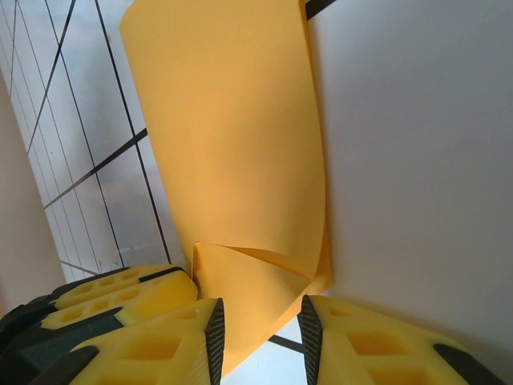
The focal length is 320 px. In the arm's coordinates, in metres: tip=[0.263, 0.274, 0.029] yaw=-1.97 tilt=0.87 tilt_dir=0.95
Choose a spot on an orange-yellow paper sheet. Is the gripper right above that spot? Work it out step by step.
Orange-yellow paper sheet: at (221, 70)
Where the gripper would land: (295, 294)
Error right in the picture: about -0.033 m
Error up in the picture: about 0.070 m
Picture right, in the arm's axes = (cos(yaw), sin(yaw)) = (cos(-1.97), sin(-1.97)) = (-0.389, -0.921)
Picture up, in the arm's axes = (-sin(yaw), cos(yaw)) = (0.921, -0.389)
Move = error right * picture right + error up * picture up = -0.033 * (-0.389, -0.921) + 0.070 * (0.921, -0.389) = (0.077, 0.003) m
New position = tip + move = (0.263, 0.274) + (0.077, 0.003) = (0.340, 0.277) m
Length of the move = sqrt(0.077^2 + 0.003^2) = 0.077 m
Lined up (within 0.02 m)? 0.077 >= 0.02, so no
